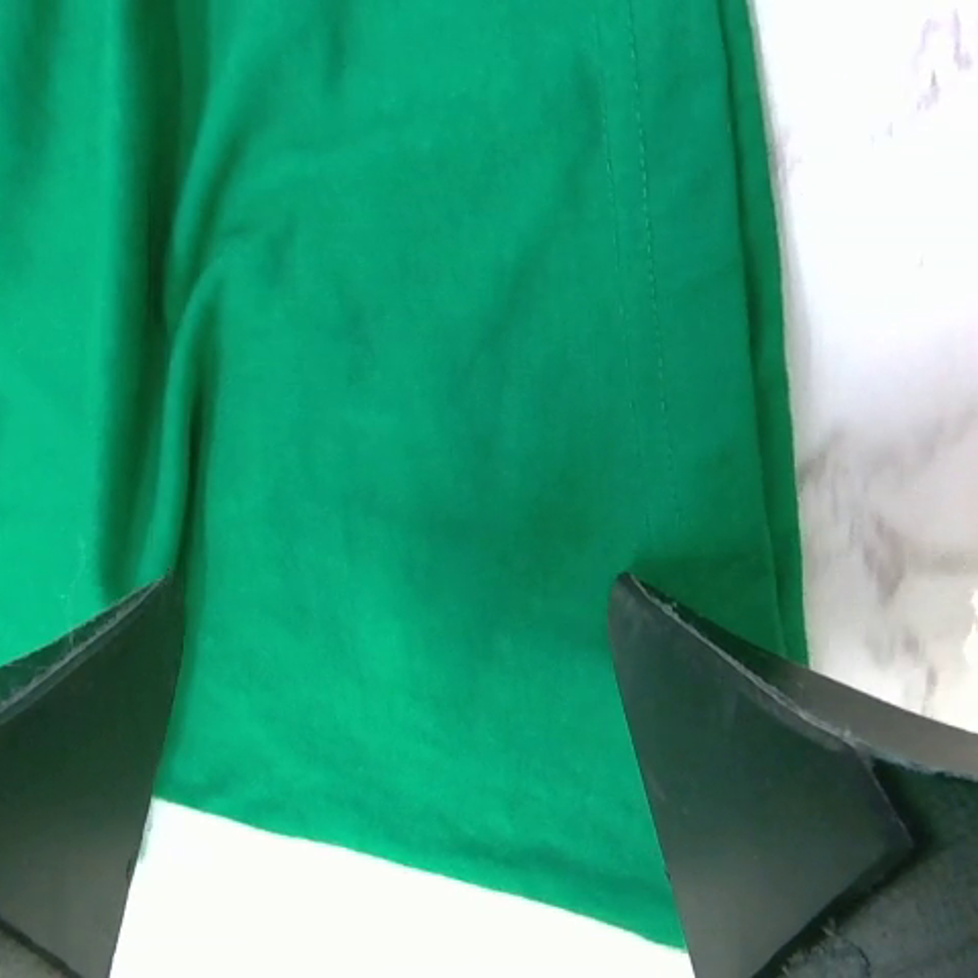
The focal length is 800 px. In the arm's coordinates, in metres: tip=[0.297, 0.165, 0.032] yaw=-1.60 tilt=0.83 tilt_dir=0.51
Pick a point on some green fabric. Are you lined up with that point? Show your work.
Green fabric: at (363, 310)
Spot straight below the gripper: (450, 572)
Offset right in the picture ≈ -0.019 m
Offset up in the picture ≈ 0.054 m
Picture right, in the arm's axes = (cos(yaw), sin(yaw)) = (cos(-1.60), sin(-1.60)) = (-0.029, -1.000)
Picture up, in the arm's axes = (-sin(yaw), cos(yaw)) = (1.000, -0.029)
Move = offset right × picture right + offset up × picture up = -0.019 × (-0.029, -1.000) + 0.054 × (1.000, -0.029) = (0.055, 0.017) m
Target = tip + move = (0.297, 0.165) + (0.055, 0.017) = (0.352, 0.182) m
Distance to move = √(0.055² + 0.017²) = 0.058 m
Lined up (within 0.02 m)? 0.058 ≥ 0.02, so no
